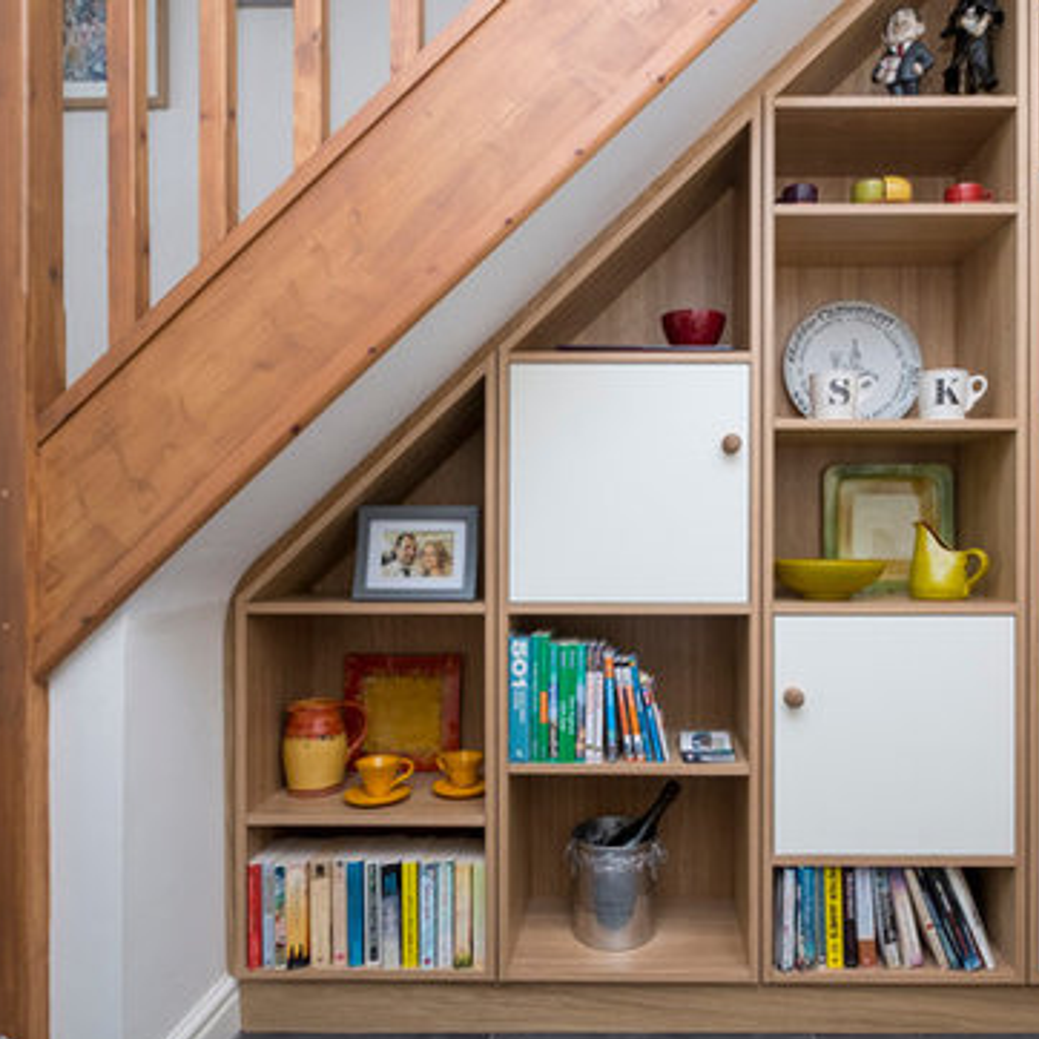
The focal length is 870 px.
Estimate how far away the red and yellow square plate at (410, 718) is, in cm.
188.8
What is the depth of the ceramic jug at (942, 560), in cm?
161.3
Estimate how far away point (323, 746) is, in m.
1.675
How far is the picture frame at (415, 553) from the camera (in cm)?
165.8
